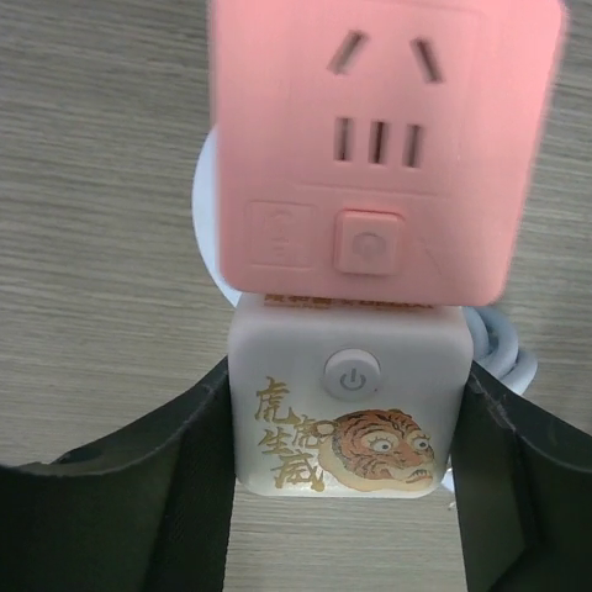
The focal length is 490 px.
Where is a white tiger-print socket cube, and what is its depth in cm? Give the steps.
Pixel: (347, 387)
Edges: (231, 392), (457, 407)
Span in the image = √((457 − 231)² + (407 − 392)²) = 226 px
Actual span ≈ 4.9 cm
Depth = focal length × actual span ÷ span in the image = 490 × 4.9 ÷ 226 = 10.6 cm
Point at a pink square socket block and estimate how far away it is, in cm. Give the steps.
Pixel: (380, 122)
Edges: (217, 152), (534, 152)
Span in the image = 534 − 217 = 317 px
Actual span ≈ 5.8 cm
Depth = focal length × actual span ÷ span in the image = 490 × 5.8 ÷ 317 = 9.0 cm
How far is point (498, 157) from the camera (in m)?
0.089
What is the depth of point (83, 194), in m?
0.172
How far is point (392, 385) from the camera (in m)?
0.110
